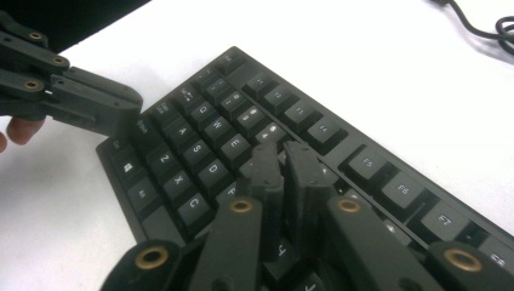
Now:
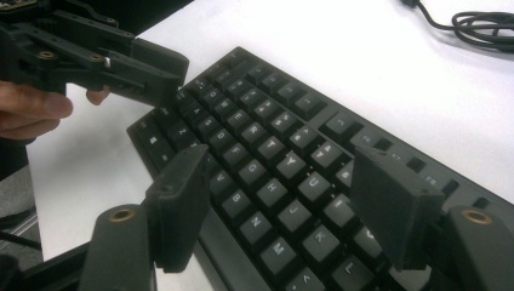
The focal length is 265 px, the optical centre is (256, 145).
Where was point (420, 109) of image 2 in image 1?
[459, 141]
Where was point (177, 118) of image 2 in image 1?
[158, 138]
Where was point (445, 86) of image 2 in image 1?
[489, 111]
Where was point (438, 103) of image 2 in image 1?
[481, 134]
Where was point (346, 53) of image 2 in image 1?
[363, 60]
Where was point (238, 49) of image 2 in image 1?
[233, 49]
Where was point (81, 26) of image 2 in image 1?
moved
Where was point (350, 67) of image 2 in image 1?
[370, 78]
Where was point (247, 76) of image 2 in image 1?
[246, 88]
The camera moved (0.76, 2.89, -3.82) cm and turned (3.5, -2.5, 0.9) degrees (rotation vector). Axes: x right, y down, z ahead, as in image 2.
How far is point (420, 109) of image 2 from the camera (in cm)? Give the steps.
In image 1: (459, 141)
Lens distortion: small
With the camera's turn undone = (459, 141) rotated by (-3.5, 2.5, -0.9) degrees = (478, 154)
Parallax in x = 478 - 420 = 58 px
Pixels from centre = 478 - 256 = 222 px
Depth = (focal length · move right - pixels from centre · move ahead) / parallax = (265 · 0.76 - 222 · (-3.82)) / 58 = (201.4 - (-848.04)) / 58 = 1049.44 / 58 = 18.1 cm
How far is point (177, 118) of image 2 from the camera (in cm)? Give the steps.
In image 1: (158, 138)
Lens distortion: small
With the camera's turn undone = (158, 138) rotated by (-3.5, 2.5, -0.9) degrees = (171, 156)
Parallax in y = 156 - 118 = 38 px
Pixels from centre = 156 - 145 = 11 px
Depth = (focal length · move down - pixels from centre · move ahead) / parallax = (265 · 2.89 - 11 · (-3.82)) / 38 = (765.85 - (-42.02)) / 38 = 807.87 / 38 = 21.3 cm
